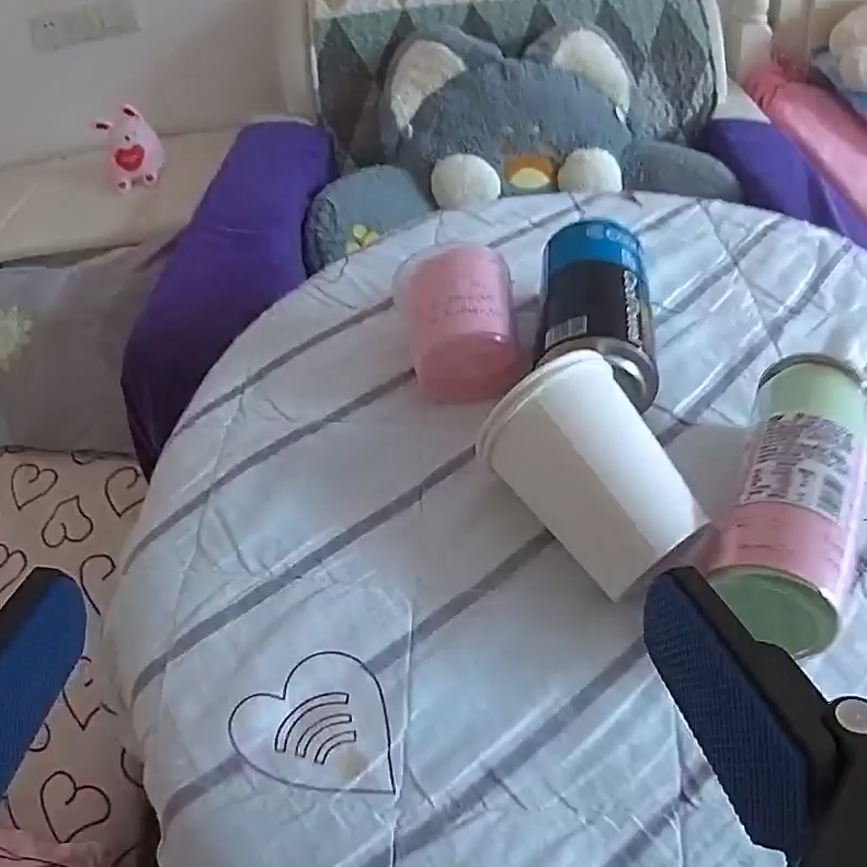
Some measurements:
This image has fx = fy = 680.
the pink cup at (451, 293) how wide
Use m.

0.055 meters

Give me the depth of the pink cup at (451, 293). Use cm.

35.2 centimeters

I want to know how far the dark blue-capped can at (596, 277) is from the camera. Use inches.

13.3 inches

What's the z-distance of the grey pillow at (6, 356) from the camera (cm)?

98.2 centimeters

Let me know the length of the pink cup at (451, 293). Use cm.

8.7 centimeters

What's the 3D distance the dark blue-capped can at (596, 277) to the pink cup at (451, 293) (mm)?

78 millimeters

